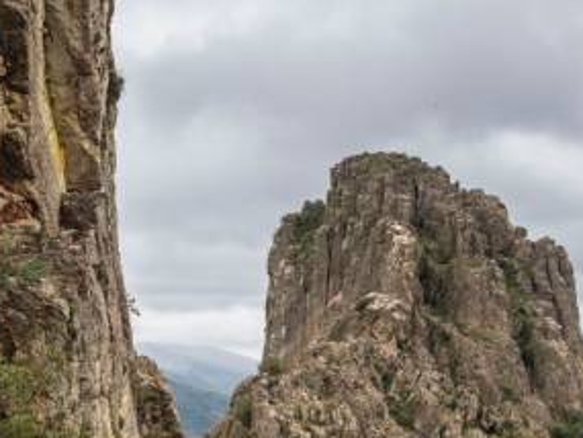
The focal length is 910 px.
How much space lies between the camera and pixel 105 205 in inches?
1611

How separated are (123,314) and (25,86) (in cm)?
1323

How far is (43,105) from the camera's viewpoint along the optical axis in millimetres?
38227

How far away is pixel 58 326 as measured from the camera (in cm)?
2985

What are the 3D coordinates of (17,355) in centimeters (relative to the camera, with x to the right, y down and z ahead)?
(-817, 419, 2882)

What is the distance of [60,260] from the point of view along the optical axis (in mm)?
32372

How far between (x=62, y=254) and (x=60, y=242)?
2.74 feet

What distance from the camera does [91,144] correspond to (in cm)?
4162

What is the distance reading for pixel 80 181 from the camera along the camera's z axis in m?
40.8

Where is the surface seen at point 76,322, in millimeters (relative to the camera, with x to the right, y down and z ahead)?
(-7033, 3512, 31528)

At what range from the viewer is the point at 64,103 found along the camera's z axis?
41096mm

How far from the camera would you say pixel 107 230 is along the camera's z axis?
41.4m

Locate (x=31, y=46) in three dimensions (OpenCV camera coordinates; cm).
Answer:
(-925, -618, 3547)

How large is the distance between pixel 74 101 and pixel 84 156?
2402 mm

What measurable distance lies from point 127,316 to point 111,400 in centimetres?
993

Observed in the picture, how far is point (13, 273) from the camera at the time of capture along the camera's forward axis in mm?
30300
